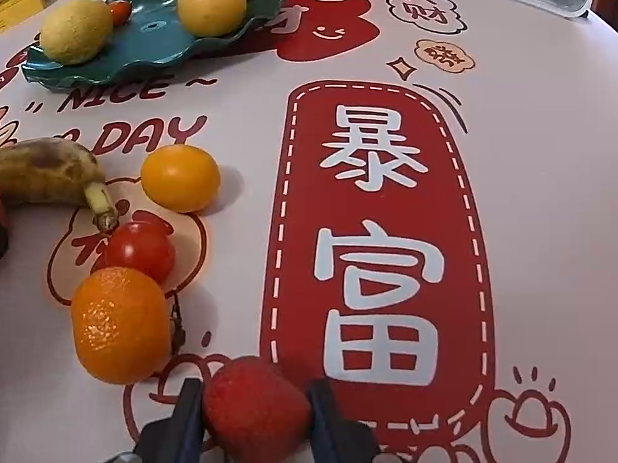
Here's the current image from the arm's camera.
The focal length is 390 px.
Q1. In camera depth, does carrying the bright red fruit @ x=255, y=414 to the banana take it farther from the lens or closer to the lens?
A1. farther

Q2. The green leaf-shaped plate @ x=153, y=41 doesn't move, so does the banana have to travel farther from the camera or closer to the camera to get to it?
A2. farther

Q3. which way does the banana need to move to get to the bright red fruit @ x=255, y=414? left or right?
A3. right

